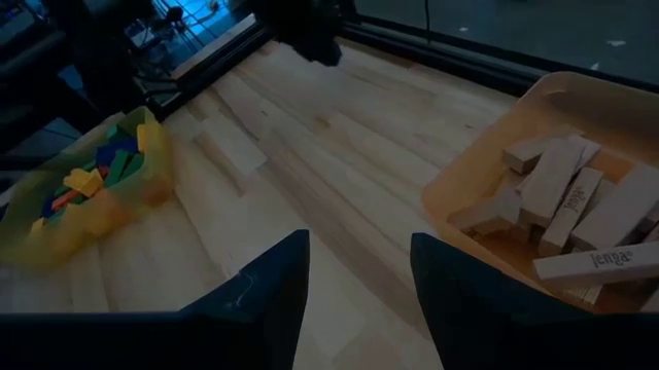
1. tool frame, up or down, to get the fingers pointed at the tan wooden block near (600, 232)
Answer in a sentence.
To aim directly at the tan wooden block near (600, 232), the end effector must shift, in its own frame, down.
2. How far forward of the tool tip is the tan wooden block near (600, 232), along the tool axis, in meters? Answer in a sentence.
The remaining forward travel before the fingers are even with the tan wooden block near (600, 232) is 0.108 m.
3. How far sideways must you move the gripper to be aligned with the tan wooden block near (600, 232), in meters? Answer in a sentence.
The left/right gap between the gripper fingers and the tan wooden block near (600, 232) measures 0.174 m right.
